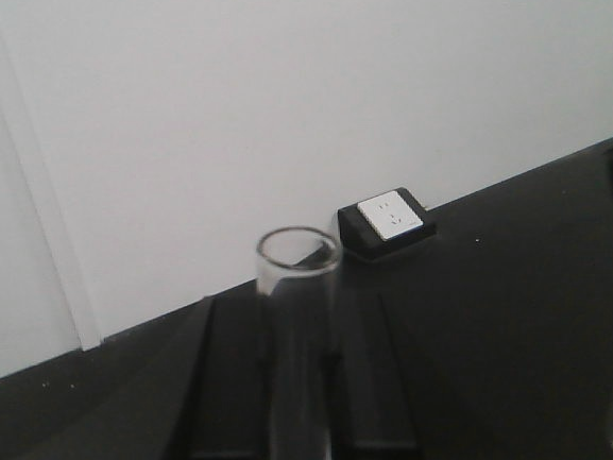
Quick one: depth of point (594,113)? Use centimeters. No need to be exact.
119cm
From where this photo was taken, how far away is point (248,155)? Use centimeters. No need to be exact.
79cm
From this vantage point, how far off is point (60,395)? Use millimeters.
648mm
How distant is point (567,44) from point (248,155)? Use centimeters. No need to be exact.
74cm
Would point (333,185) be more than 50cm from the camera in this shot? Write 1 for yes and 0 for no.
1
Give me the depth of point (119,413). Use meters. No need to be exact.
0.08m
